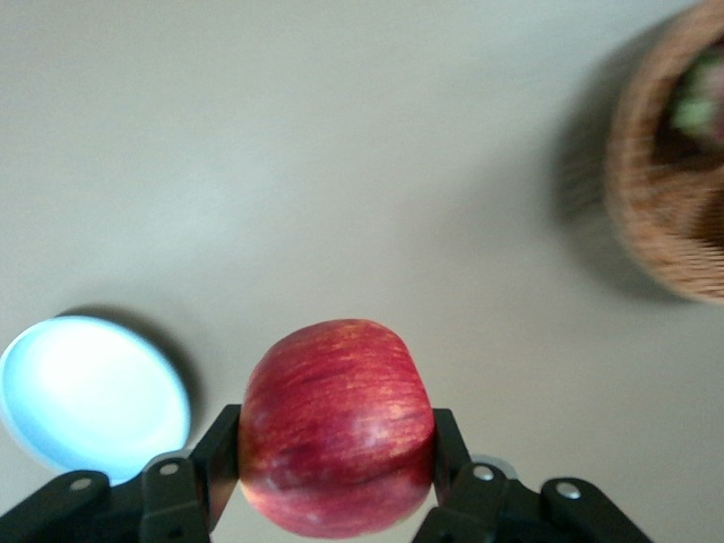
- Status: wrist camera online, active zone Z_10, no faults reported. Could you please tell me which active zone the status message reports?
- The status message reports the active zone as Z_10.
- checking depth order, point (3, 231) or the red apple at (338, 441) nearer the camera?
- The red apple at (338, 441)
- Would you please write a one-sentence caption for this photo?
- A robotic gripper holds a red apple above a pale surface, with a light blue dish and a woven basket nearby.
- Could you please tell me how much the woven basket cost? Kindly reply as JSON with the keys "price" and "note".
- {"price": null, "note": "Sorry, the price of the basket can't be told from the photo."}
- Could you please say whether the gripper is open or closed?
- Partly open, closed around an object.
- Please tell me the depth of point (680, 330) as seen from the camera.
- 417 millimetres
